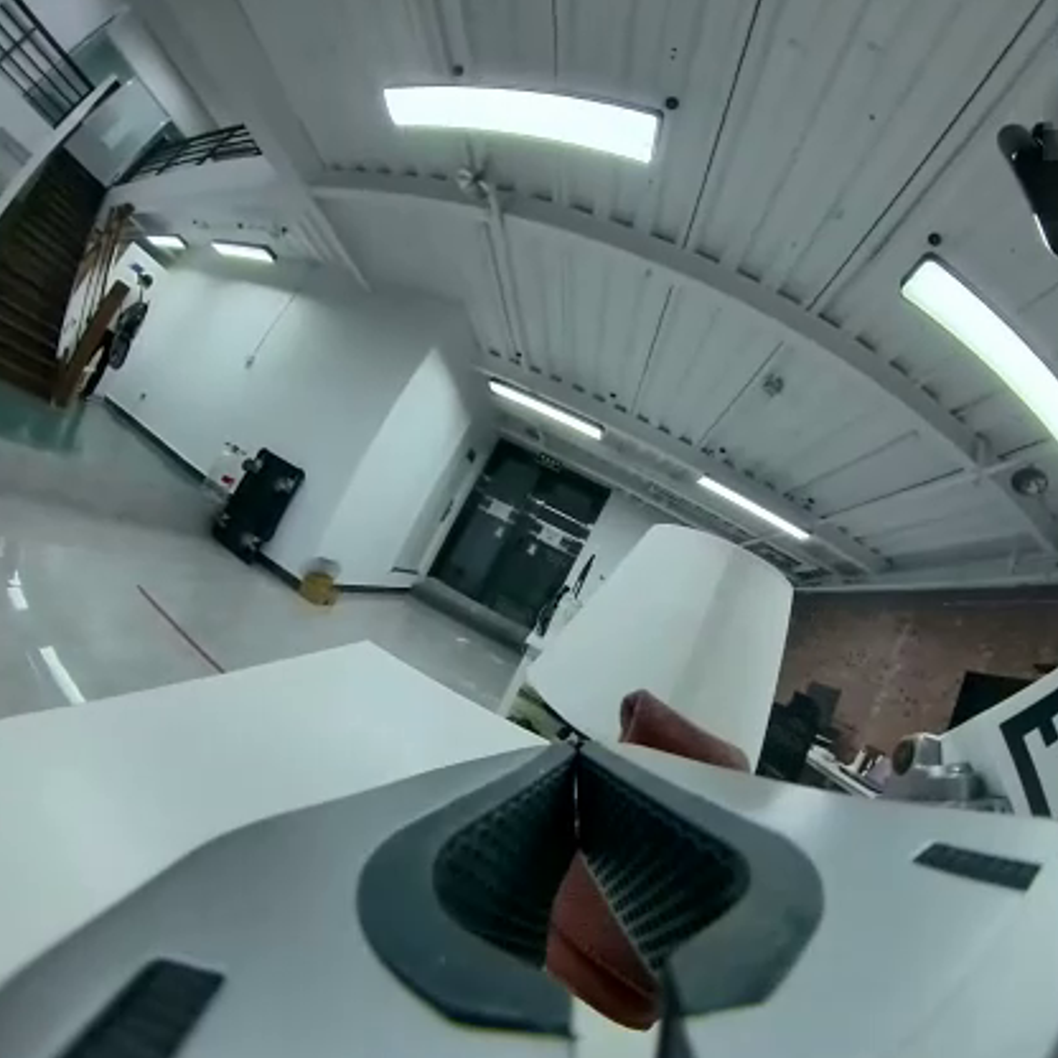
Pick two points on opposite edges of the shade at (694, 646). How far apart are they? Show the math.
True span: about 15.7 cm
Edges: (573, 618), (779, 666)
Apparent span = sqrt((779 - 573)^2 + (666 - 618)^2) = 212 px
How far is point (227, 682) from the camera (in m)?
0.348
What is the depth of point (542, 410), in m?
3.248
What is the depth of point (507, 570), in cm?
433.1
